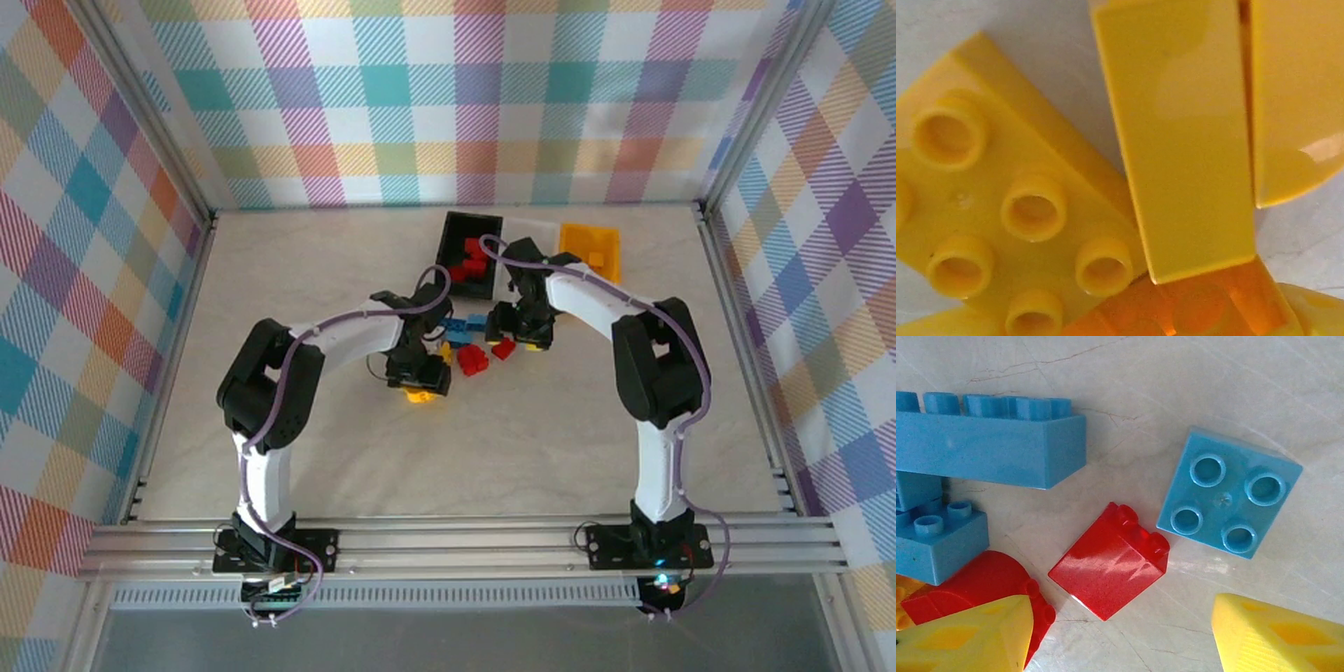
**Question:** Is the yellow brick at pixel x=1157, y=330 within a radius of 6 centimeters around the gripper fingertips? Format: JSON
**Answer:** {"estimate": true}

